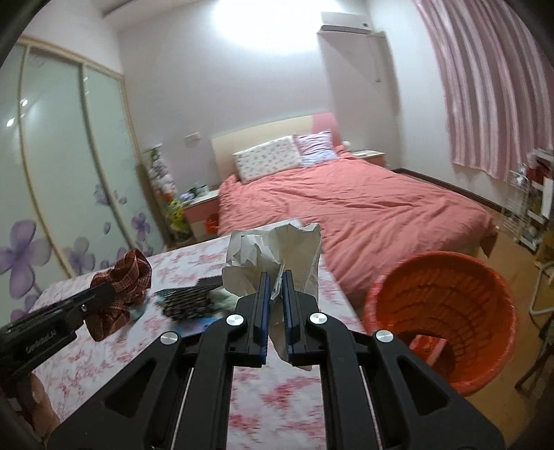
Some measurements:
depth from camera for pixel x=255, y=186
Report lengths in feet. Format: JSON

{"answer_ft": 6.3}

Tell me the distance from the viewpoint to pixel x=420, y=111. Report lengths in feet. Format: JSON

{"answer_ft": 6.7}

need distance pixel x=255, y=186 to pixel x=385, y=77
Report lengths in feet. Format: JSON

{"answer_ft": 8.2}

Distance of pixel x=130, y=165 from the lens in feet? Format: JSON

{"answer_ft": 6.0}

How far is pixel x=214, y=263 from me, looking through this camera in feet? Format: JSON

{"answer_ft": 1.5}

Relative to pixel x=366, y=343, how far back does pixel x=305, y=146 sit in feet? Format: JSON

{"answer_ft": 7.1}

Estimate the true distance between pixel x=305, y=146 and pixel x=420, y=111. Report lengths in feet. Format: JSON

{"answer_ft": 5.5}

